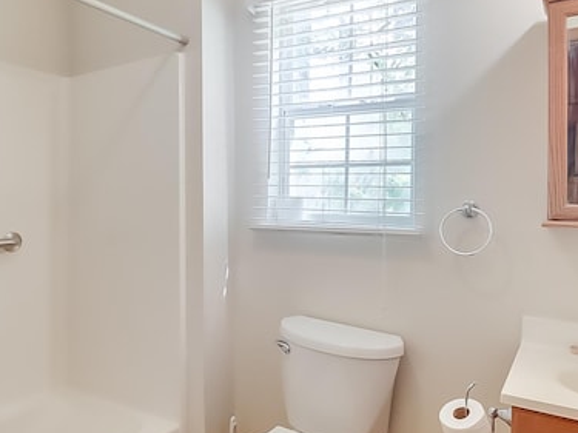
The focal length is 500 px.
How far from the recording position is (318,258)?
1.86m

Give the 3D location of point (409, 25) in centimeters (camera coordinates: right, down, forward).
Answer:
(39, -63, 170)

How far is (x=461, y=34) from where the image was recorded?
1622 millimetres

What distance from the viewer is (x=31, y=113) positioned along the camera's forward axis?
212cm

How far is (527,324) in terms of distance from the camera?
149cm

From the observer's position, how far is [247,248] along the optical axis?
6.59 feet

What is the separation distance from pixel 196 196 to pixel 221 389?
31.1 inches

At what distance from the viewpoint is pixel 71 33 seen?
2.28m

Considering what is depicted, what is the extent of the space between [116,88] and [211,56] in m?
0.47

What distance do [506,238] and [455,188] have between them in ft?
0.71

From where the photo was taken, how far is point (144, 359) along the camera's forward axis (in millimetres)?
1978

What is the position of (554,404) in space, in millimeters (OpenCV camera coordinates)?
(557, 398, 1055)

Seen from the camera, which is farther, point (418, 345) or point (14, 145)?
point (14, 145)

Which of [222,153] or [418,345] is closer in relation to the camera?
[418,345]

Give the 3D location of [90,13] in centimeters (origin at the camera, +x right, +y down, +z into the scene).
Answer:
(-89, -90, 221)

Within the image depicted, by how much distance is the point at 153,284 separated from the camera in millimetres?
1960

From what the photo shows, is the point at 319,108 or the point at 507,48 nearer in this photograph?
the point at 507,48

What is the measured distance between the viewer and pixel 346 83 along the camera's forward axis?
1803 millimetres

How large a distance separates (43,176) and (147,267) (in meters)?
0.68

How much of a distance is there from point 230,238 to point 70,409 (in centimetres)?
105

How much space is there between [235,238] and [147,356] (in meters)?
0.60
